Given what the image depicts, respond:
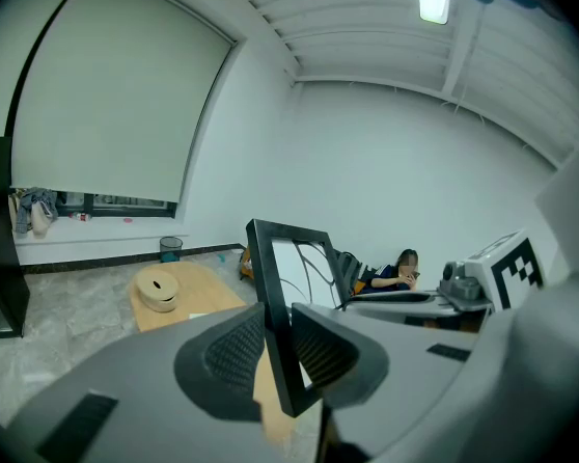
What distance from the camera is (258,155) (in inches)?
71.87

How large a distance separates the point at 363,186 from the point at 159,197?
204.1 centimetres

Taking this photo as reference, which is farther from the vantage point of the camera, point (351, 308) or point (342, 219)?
point (342, 219)

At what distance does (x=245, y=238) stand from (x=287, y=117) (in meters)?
1.799

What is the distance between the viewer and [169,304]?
48.5 centimetres

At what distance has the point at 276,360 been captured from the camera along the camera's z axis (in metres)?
0.101

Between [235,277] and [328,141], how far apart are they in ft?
6.123

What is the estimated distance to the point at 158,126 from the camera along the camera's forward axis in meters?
0.926

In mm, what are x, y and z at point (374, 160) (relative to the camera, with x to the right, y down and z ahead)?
(887, -727, 1453)

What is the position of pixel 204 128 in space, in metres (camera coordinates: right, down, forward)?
(-0.799, -1.004, 1.210)

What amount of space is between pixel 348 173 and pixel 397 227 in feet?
2.450

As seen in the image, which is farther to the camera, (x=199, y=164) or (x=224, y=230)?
(x=224, y=230)

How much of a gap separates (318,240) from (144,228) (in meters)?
1.655

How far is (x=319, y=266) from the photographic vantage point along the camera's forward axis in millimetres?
147

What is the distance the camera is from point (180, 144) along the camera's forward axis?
3.796 ft

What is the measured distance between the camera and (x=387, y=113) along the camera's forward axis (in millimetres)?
1333

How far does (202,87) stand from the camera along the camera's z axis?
1.056 metres

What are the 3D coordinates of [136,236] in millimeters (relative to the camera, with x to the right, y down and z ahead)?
(-1319, 50, 999)

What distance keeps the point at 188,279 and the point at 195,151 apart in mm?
1251

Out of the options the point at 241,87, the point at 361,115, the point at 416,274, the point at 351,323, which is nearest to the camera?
the point at 351,323

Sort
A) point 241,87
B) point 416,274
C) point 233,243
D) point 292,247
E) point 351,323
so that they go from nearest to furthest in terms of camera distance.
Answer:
point 351,323
point 292,247
point 416,274
point 241,87
point 233,243

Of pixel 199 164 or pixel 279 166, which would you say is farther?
pixel 279 166

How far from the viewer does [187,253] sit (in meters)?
1.545
